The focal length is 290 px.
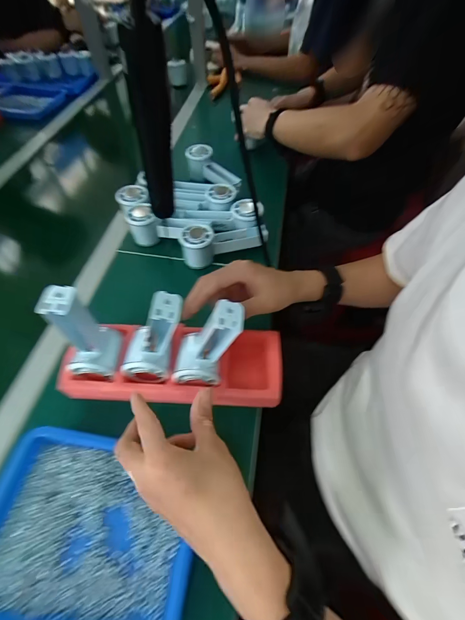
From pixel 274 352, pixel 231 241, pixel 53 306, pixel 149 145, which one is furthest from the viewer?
pixel 231 241

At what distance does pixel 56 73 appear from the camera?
1042 millimetres

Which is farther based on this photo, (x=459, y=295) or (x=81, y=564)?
(x=81, y=564)

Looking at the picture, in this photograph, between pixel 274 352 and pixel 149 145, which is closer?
pixel 149 145

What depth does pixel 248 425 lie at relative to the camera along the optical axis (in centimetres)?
41.3

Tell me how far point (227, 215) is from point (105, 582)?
52.3 cm

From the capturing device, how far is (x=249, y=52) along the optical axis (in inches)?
40.60

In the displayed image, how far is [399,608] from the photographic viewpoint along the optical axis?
0.728 feet

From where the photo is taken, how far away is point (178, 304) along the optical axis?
0.953ft

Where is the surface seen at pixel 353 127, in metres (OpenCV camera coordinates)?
(0.185, -0.280, 0.443)

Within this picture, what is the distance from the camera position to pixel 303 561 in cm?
23.7

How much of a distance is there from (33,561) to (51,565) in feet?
0.060

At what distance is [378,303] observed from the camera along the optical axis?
0.445 m

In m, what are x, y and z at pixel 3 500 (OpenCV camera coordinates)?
(-0.251, 0.209, 0.316)

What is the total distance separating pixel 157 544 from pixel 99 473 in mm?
98

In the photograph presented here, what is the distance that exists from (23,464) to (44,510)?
0.060m

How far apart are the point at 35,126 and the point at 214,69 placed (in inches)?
26.88

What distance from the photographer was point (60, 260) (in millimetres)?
1423

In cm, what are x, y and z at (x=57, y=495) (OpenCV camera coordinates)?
(-19.4, 20.5, 31.9)

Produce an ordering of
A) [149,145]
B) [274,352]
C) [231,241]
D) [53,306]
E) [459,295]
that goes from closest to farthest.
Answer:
[459,295]
[53,306]
[149,145]
[274,352]
[231,241]

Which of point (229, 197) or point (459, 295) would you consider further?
point (229, 197)

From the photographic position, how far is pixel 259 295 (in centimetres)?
35.9

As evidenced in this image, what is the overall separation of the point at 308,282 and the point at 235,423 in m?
0.223
